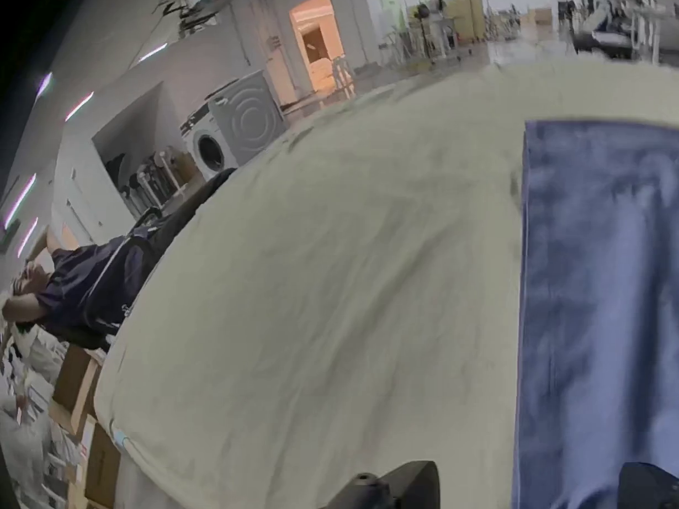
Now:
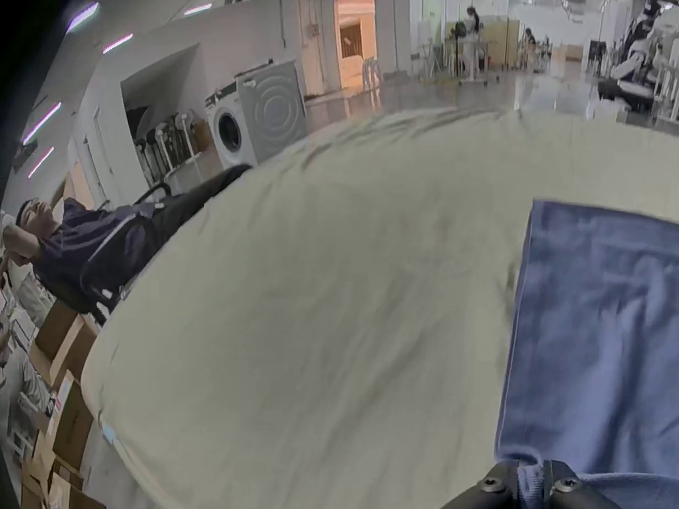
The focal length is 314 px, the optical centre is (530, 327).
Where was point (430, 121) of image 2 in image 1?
[409, 87]
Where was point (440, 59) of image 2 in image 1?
[408, 44]
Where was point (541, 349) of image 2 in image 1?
[557, 233]
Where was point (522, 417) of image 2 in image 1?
[547, 294]
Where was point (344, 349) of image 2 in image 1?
[345, 276]
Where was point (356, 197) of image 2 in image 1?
[345, 156]
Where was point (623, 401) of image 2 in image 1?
[657, 272]
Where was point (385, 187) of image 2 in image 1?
[373, 142]
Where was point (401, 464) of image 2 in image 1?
[413, 373]
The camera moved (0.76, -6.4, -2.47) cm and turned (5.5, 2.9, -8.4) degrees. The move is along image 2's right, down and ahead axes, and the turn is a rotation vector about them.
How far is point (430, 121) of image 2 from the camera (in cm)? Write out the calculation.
Same point in image 1: (409, 87)
Lens distortion: too large to triangulate
Depth by eye ≈ 72.6 cm
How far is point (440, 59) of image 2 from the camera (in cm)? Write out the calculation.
Same point in image 1: (408, 44)
Lens distortion: too large to triangulate
Depth by eye ≈ 439.8 cm
